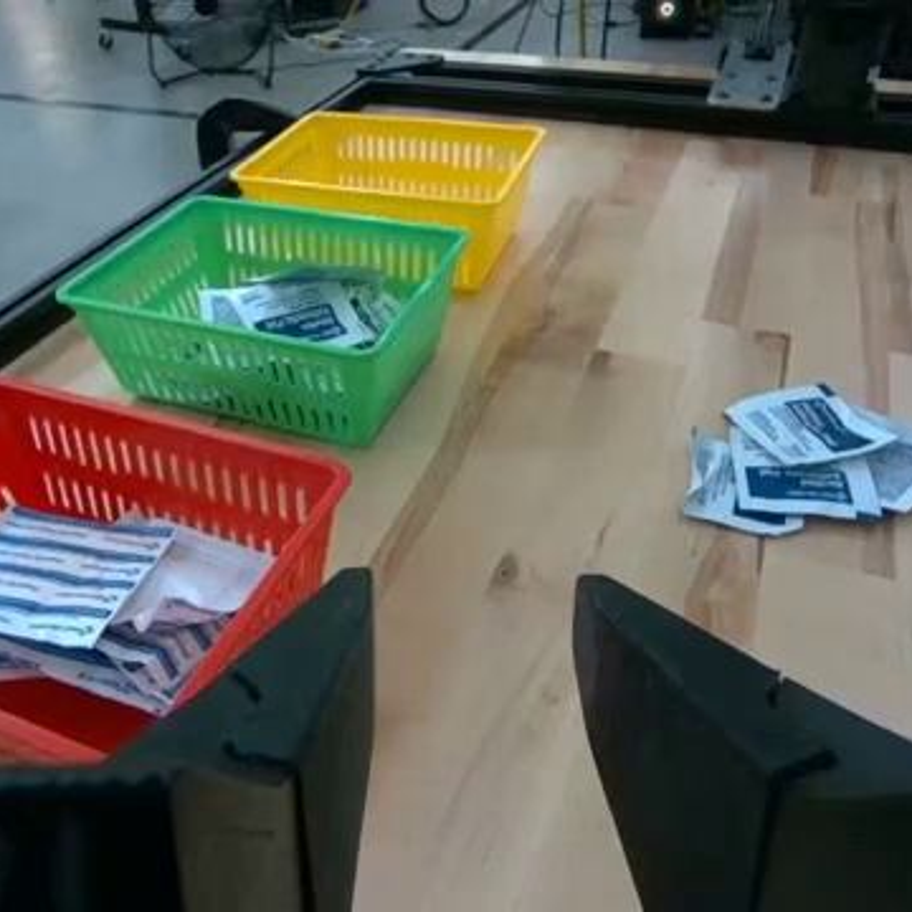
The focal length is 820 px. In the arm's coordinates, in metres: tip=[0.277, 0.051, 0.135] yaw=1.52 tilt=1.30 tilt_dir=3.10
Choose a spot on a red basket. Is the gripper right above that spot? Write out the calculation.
Red basket: pixel (36, 447)
Spot straight below the gripper: below the picture
Error right in the picture ≈ -0.149 m
Error up in the picture ≈ 0.170 m
Picture right, in the arm's axes = (cos(yaw), sin(yaw)) = (cos(1.52), sin(1.52)) = (0.051, 0.999)
Picture up, in the arm's axes = (-sin(yaw), cos(yaw)) = (-0.999, 0.051)
Move = error right × picture right + error up × picture up = -0.149 × (0.051, 0.999) + 0.170 × (-0.999, 0.051) = (-0.177, -0.140) m
Goal = tip + move = (0.277, 0.051) + (-0.177, -0.140) = (0.100, -0.089) m
Length of the move = √((-0.177)² + (-0.140)²) = 0.226 m
Lined up (within 0.02 m)? 0.226 ≥ 0.02, so no
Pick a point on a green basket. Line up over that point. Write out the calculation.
Green basket: pixel (317, 391)
Spot straight below the gripper: below the picture
Error right in the picture ≈ -0.047 m
Error up in the picture ≈ 0.205 m
Picture right, in the arm's axes = (cos(yaw), sin(yaw)) = (cos(1.52), sin(1.52)) = (0.051, 0.999)
Picture up, in the arm's axes = (-sin(yaw), cos(yaw)) = (-0.999, 0.051)
Move = error right × picture right + error up × picture up = -0.047 × (0.051, 0.999) + 0.205 × (-0.999, 0.051) = (-0.207, -0.036) m
Goal = tip + move = (0.277, 0.051) + (-0.207, -0.036) = (0.070, 0.015) m
Length of the move = √((-0.207)² + (-0.036)²) = 0.210 m
Lined up before the move (within 0.02 m)? 0.210 ≥ 0.02, so no
